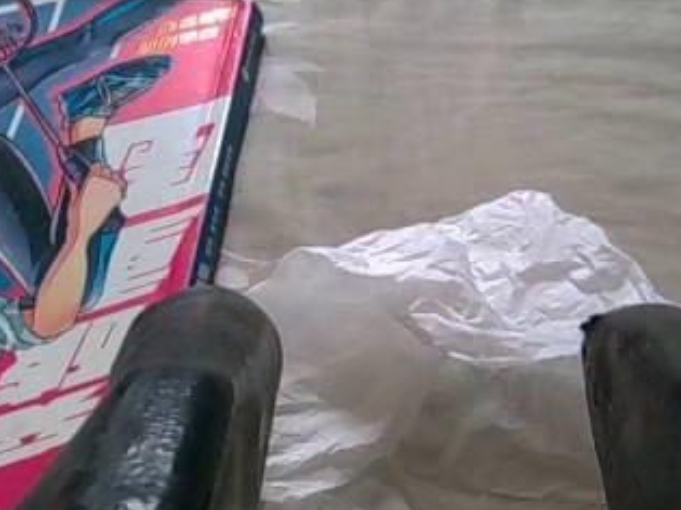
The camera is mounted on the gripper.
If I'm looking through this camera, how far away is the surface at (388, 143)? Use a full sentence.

From the lens, the surface at (388, 143) is about 30.1 cm away.

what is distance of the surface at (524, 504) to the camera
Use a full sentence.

The depth of the surface at (524, 504) is 22.0 cm.

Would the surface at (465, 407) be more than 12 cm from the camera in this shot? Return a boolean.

True

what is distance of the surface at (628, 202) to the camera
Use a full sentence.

The estimated depth of the surface at (628, 202) from the camera is 28.4 cm.

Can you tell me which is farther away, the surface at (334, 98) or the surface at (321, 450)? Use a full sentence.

Ranking the surface at (334, 98) and the surface at (321, 450) by depth, the farther comes out as the surface at (334, 98).

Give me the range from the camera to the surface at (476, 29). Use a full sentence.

The camera's distance to the surface at (476, 29) comes out to 33.9 cm.

